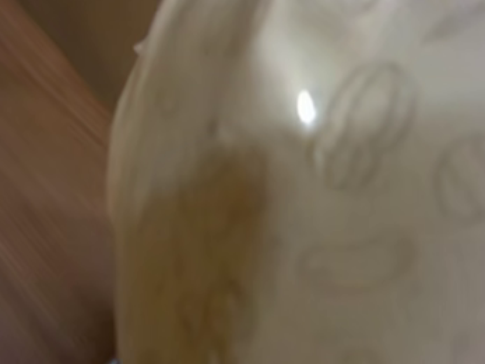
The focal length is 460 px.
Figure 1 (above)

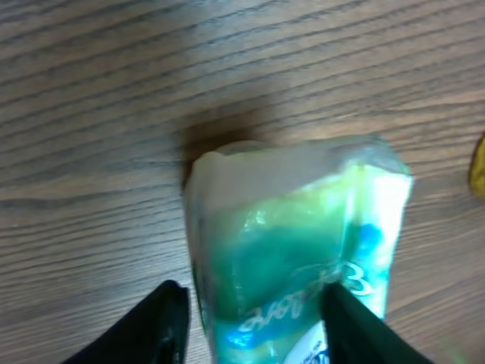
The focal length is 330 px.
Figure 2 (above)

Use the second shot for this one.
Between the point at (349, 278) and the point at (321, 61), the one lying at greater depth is the point at (321, 61).
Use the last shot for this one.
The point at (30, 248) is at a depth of 6.9 inches.
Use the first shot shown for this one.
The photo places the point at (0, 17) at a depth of 16.8 inches.
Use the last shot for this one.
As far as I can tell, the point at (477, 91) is 7.6 inches from the camera.
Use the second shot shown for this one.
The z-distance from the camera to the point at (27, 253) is 6.9 inches.
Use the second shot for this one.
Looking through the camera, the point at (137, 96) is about 6.1 inches away.
